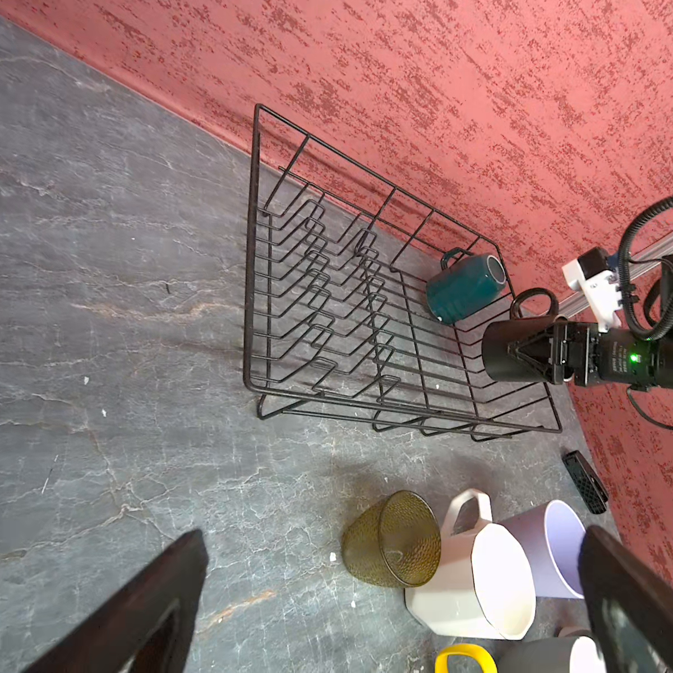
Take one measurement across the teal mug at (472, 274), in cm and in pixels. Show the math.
True size ≈ 13.1 cm
Edges: (427, 302), (499, 259)
Size in pixels = √((499 − 427)² + (302 − 259)²) = 84 px
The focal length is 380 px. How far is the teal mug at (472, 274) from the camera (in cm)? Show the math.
Depth = focal length × true size / size in pixels = 380 × 13.1 / 84 = 59.3 cm
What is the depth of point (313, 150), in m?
0.592
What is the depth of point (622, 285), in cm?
41.3
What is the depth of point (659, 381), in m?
0.369
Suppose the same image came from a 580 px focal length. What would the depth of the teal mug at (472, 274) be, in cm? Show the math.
Depth = focal length × true size / size in pixels = 580 × 13.1 / 84 = 90.5 cm
